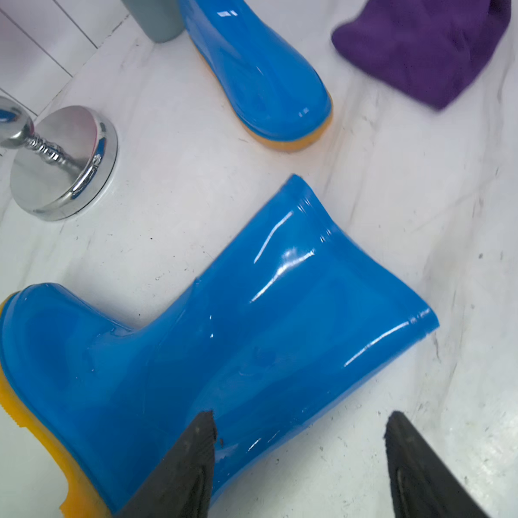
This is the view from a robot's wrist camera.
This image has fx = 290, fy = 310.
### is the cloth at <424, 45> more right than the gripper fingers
yep

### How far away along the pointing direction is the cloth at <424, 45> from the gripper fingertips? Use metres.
0.249

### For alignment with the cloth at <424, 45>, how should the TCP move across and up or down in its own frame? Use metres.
0.121 to the right and 0.130 up

